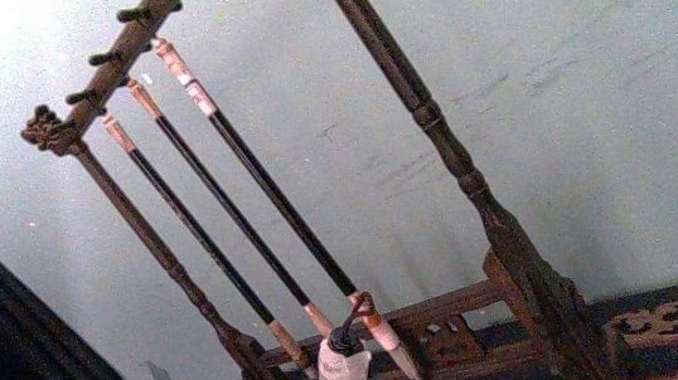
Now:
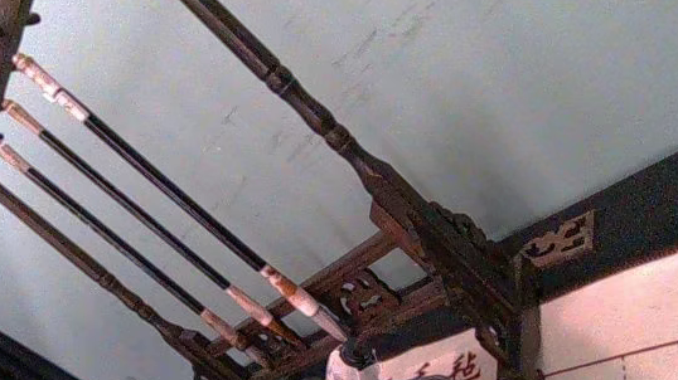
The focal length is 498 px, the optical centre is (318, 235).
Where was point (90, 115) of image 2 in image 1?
[216, 110]
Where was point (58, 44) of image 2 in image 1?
[172, 31]
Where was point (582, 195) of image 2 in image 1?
out of view
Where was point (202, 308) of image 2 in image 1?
[271, 319]
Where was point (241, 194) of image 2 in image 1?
[318, 208]
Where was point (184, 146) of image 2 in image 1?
[273, 151]
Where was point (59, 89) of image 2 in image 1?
[193, 80]
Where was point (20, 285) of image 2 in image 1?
[66, 251]
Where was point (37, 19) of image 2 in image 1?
[179, 7]
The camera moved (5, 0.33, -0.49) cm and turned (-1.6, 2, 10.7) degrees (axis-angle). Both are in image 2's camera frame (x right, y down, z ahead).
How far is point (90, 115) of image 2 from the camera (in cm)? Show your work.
In image 1: (216, 110)
Lens distortion: small
Corrected for the turn = (216, 110) rotated by (1.6, -2, -10.7) degrees = (174, 117)
Shift in x = 174 - 90 = 84 px
Pixels from centre = 174 - 318 = -144 px
Depth = (focal length * move right - pixels from centre * move ahead) / shift = (498 * 5 - (-144) * (-0.49)) / 84 = (2490 - 70.56) / 84 = 2419.44 / 84 = 28.8 cm
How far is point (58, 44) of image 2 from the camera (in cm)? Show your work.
In image 1: (172, 31)
Lens distortion: small
Corrected for the turn = (172, 31) rotated by (1.6, -2, -10.7) degrees = (114, 45)
Shift in x = 114 - 58 = 56 px
Pixels from centre = 114 - 318 = -204 px
Depth = (focal length * move right - pixels from centre * move ahead) / shift = (498 * 5 - (-204) * (-0.49)) / 56 = (2490 - 99.96) / 56 = 2390.04 / 56 = 42.7 cm
